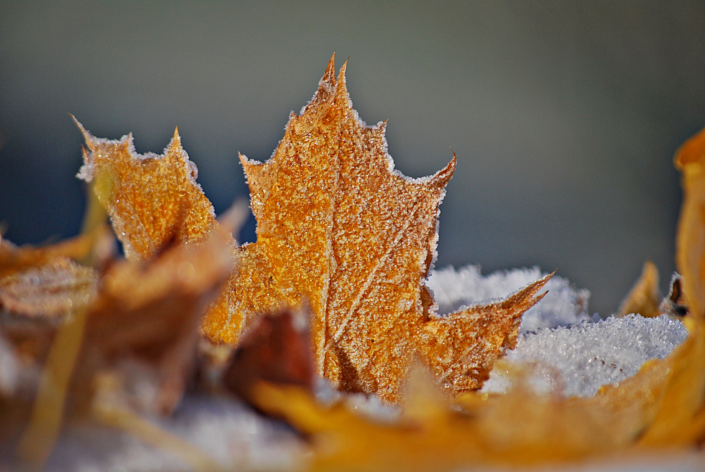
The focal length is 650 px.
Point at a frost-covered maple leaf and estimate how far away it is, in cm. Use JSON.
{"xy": [322, 247], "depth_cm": 13.6}
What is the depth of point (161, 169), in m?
0.133
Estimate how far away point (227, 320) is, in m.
0.132
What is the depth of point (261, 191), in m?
0.142
